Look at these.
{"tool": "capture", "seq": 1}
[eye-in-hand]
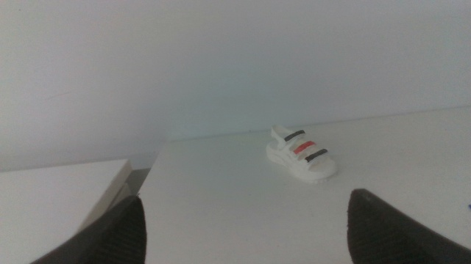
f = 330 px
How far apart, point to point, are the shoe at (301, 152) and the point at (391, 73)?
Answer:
Just about 10.8 in.
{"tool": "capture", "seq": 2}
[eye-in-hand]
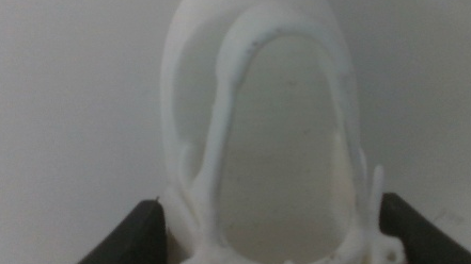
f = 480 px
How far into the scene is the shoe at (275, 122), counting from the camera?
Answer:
5.8 in.
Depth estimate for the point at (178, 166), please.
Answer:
Its depth is about 5.7 in.
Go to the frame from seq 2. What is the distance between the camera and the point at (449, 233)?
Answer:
Around 6.2 in.
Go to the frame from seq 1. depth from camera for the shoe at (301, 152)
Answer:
I'd say 18.7 in.
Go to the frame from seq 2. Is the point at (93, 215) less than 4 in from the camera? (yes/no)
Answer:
no
